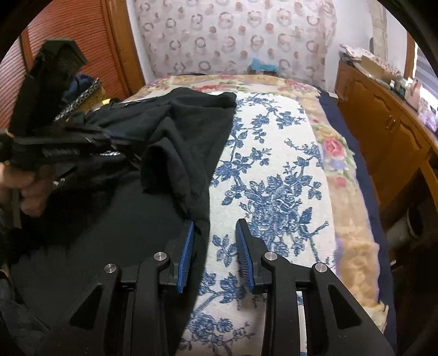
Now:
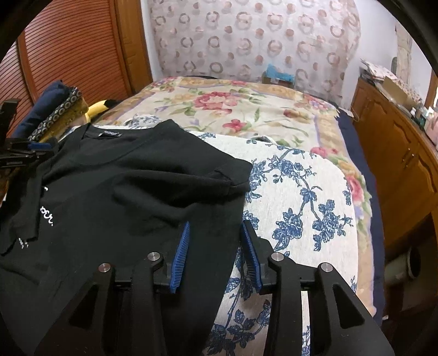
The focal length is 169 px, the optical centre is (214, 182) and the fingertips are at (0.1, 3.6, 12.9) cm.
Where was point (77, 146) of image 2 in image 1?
[107, 114]
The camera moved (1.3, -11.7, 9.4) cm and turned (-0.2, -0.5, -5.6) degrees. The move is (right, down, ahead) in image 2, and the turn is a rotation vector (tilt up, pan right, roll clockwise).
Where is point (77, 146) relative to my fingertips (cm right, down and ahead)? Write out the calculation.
Same point in image 1: (107, 114)
Lens distortion: too large to triangulate
Estimated depth ~ 21.3 cm
Right of the camera ~ -23.4 cm
Down from the camera ~ -6.1 cm
From the fingertips = (right, down, depth) - fingertips = (-23.4, -6.1, 21.3) - (0.1, 3.6, 12.9) = (-23.5, -9.7, 8.4) cm
Is that point where the fingertips would close? no
